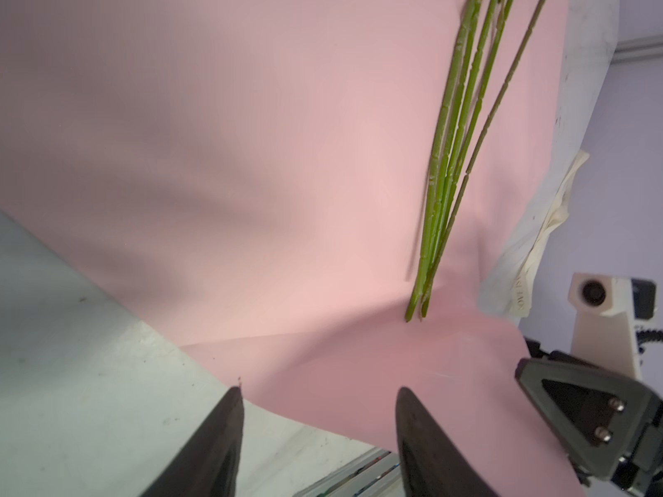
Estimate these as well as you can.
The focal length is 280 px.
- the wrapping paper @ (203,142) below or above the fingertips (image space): above
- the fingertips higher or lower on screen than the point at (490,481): higher
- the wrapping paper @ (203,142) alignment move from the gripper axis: left: 2 inches, then up: 3 inches
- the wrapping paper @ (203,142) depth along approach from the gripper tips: 2 inches
